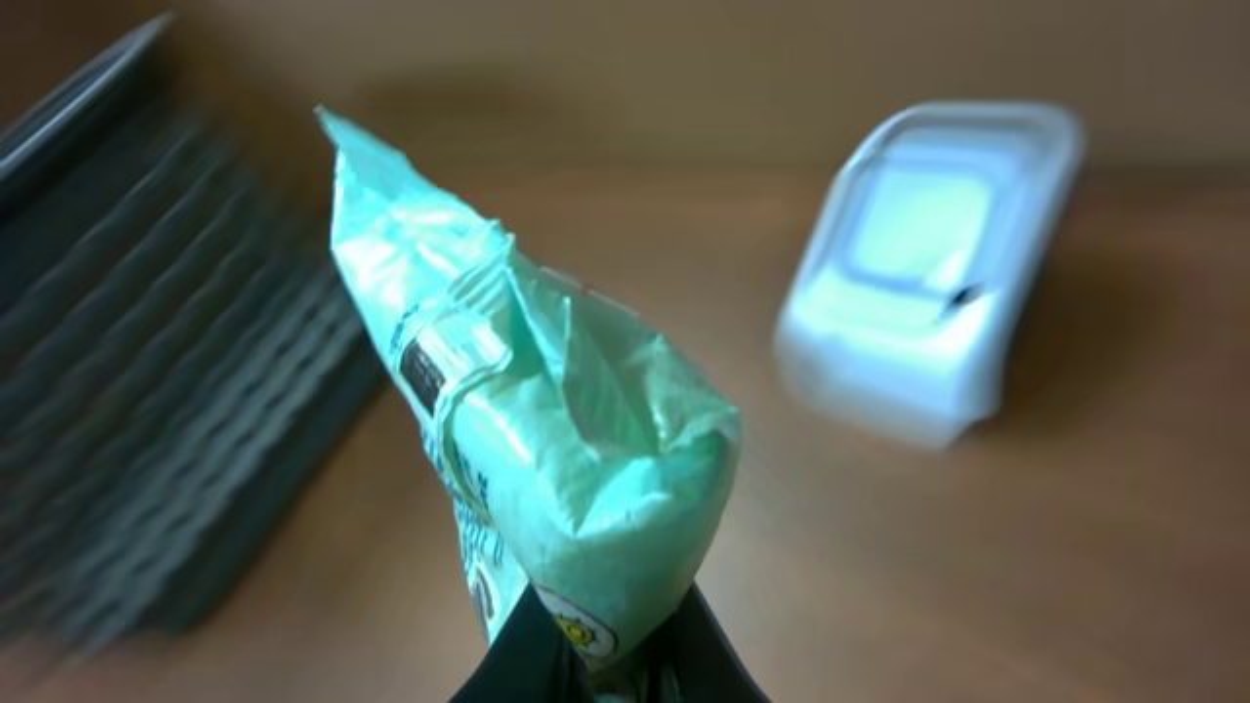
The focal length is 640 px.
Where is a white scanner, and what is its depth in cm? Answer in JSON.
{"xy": [948, 194], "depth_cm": 27.7}
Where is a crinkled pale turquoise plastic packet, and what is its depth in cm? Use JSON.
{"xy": [579, 428], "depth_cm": 6.9}
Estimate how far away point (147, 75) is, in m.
0.376
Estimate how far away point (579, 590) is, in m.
0.065
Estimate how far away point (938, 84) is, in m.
0.337
